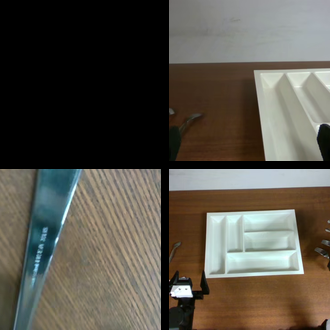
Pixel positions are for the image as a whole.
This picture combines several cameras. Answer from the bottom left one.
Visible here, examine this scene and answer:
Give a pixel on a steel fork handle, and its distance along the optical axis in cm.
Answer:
[43,232], 10.7 cm

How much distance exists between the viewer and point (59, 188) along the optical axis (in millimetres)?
101

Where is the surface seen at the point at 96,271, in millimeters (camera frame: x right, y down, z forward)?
(8, 11, 119)

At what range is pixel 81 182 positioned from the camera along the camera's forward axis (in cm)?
10.3

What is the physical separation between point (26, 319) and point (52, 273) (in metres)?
0.03

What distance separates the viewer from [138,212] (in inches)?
4.38

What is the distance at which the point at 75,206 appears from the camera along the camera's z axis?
0.347 feet

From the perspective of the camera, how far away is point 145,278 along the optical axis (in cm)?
12.5

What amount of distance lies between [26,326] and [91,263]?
51 millimetres

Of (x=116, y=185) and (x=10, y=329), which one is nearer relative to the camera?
(x=116, y=185)

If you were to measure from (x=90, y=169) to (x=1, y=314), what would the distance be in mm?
86

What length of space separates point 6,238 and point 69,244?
0.099 feet

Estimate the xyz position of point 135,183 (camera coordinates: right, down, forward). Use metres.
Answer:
(0.024, -0.029, 0.106)

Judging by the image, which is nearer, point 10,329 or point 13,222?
point 13,222

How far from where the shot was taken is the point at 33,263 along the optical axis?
0.11 metres

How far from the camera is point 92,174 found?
0.10 meters

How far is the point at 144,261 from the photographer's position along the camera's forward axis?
0.12m
